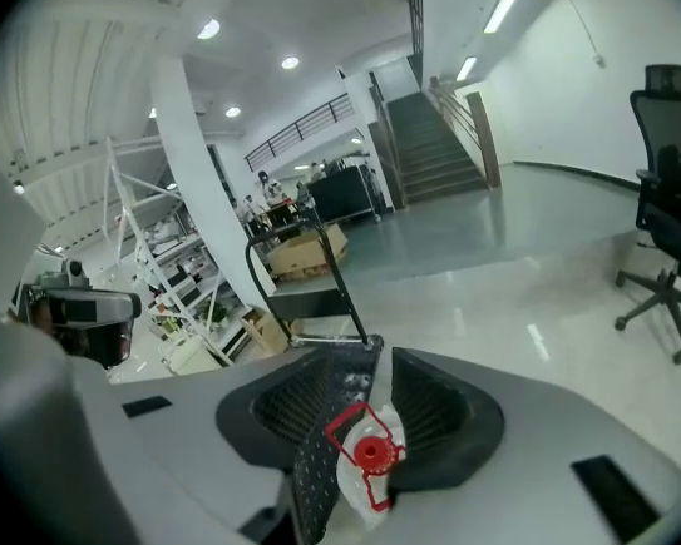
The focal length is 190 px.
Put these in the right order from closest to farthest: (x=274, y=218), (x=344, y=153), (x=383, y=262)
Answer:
1. (x=383, y=262)
2. (x=274, y=218)
3. (x=344, y=153)

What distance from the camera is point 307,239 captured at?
1.89 metres

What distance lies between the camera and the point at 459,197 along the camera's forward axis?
2046mm

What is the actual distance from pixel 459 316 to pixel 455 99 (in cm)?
348.9

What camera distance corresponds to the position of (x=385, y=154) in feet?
7.45

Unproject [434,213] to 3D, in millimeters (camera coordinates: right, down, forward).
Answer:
(1036, -647, 1880)

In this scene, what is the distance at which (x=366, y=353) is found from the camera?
2.908ft

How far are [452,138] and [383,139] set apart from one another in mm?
1705

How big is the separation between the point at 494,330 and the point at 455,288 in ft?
1.03

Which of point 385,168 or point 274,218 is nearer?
point 385,168

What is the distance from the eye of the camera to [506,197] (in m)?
1.51

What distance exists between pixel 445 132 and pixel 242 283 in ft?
13.83

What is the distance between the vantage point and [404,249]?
1.41 metres

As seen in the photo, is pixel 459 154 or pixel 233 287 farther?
pixel 459 154

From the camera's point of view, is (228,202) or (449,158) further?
(449,158)

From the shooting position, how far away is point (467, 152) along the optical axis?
2354 millimetres

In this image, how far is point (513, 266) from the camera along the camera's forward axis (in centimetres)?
77.5

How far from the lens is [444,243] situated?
4.080 ft

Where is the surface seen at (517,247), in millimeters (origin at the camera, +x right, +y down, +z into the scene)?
(1027, -128, 833)

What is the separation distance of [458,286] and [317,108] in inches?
288.95

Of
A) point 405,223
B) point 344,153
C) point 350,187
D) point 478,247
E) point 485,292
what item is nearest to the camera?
point 485,292

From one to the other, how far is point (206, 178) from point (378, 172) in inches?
82.42

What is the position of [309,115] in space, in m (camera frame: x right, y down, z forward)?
(-1.257, -5.550, 5.528)
